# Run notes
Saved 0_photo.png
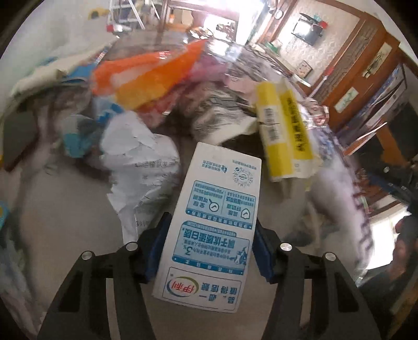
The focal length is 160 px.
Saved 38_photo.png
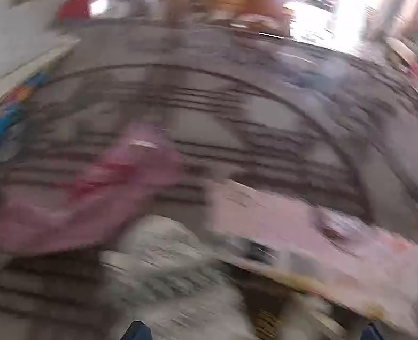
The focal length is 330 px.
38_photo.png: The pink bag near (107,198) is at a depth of 0.212 metres.
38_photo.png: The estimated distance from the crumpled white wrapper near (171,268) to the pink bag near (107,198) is 0.081 metres.
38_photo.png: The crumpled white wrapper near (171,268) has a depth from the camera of 0.154 metres.
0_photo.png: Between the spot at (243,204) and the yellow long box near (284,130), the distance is 0.098 metres.
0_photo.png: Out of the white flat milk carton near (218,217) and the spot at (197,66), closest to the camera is the white flat milk carton near (218,217).
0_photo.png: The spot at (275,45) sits 2.540 metres from the camera.
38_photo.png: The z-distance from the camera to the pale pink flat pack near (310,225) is 0.188 metres.
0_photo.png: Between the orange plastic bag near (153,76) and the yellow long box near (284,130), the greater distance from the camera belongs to the yellow long box.
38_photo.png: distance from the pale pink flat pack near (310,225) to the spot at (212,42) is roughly 0.440 metres
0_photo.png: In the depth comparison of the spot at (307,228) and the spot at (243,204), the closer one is the spot at (243,204).
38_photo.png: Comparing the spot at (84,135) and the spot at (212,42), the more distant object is the spot at (212,42).
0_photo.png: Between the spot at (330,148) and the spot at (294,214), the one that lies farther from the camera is the spot at (330,148).
